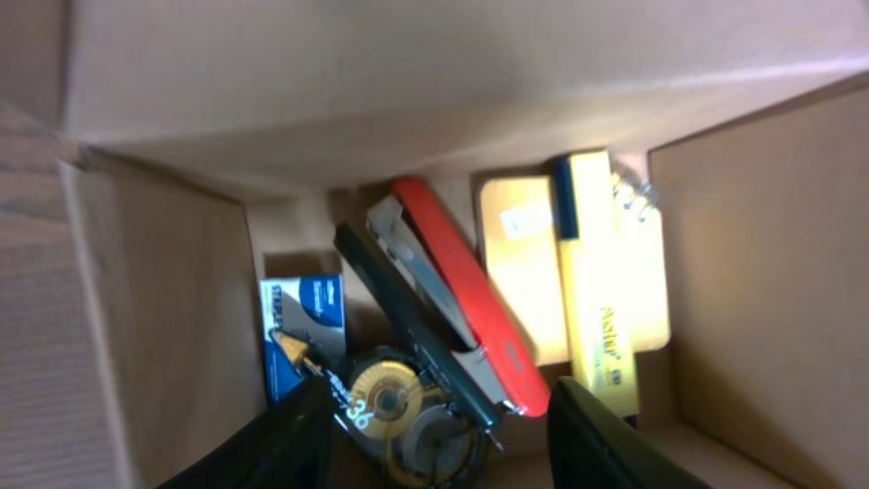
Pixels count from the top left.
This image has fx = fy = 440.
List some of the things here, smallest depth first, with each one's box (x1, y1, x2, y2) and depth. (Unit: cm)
cardboard box: [0, 0, 869, 488]; 9.9 cm
cardboard box: [259, 274, 346, 403]; 16.5 cm
red stapler: [368, 178, 550, 417]; 16.7 cm

